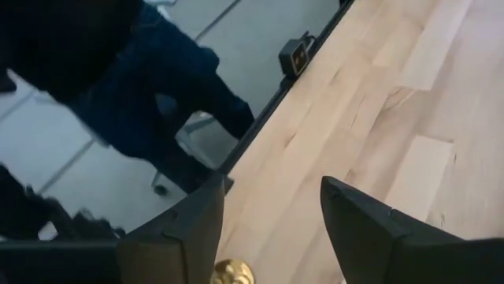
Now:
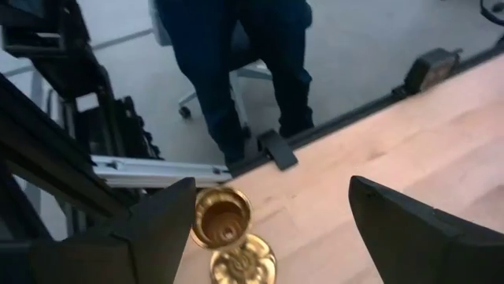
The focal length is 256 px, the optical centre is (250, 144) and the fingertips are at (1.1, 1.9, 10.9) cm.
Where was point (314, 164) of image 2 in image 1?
[247, 175]
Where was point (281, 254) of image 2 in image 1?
[252, 261]
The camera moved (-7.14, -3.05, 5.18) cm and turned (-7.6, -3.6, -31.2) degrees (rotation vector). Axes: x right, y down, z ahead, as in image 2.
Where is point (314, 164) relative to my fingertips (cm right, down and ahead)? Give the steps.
Match in image 1: (247, 175)
Lens distortion: small
With the camera's turn undone = (247, 175) rotated by (7.6, 3.6, 31.2) degrees = (256, 141)
Parallax in x = 256 - 314 = -58 px
Pixels from centre = 256 - 250 = 6 px
Depth = (focal length * move right - pixels from centre * move ahead) / parallax = (256 * (-7.14) - 6 * 5.18) / (-58) = (-1827.84 - 31.08) / (-58) = -1858.92 / (-58) = 32.1 cm
Right of the camera = (x - centre x) * depth / focal length = (314 - 250) * 32.1 / 256 = 8.0 cm
Down from the camera = (y - centre y) * depth / focal length = (164 - 144) * 32.1 / 256 = 2.5 cm
Offset = (right, down, depth) - fingertips = (8.0, 2.5, 32.1) - (1.1, 1.9, 10.9) = (6.9, 0.6, 21.2) cm
Between the fingers? no
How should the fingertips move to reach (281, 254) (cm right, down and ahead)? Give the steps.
Match in image 1: (252, 261)
Lens distortion: small
With the camera's turn undone = (252, 261) rotated by (7.6, 3.6, 31.2) degrees = (218, 212)
Parallax in x = 218 - 281 = -63 px
Pixels from centre = 218 - 250 = -32 px
Depth = (focal length * move right - pixels from centre * move ahead) / parallax = (256 * (-7.14) - (-32) * 5.18) / (-63) = (-1827.84 - (-165.76)) / (-63) = -1662.08 / (-63) = 26.4 cm
Right of the camera = (x - centre x) * depth / focal length = (281 - 250) * 26.4 / 256 = 3.2 cm
Down from the camera = (y - centre y) * depth / focal length = (254 - 144) * 26.4 / 256 = 11.3 cm
Offset = (right, down, depth) - fingertips = (3.2, 11.3, 26.4) - (1.1, 1.9, 10.9) = (2.1, 9.4, 15.5) cm
Between the fingers? no
